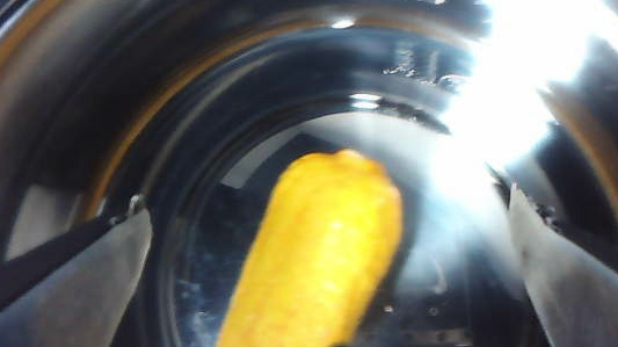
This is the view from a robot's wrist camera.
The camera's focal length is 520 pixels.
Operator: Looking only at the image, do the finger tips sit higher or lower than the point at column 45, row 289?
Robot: higher
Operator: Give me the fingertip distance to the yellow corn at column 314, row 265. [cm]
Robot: 1.9 cm
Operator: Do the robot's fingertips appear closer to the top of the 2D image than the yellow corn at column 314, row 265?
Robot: yes
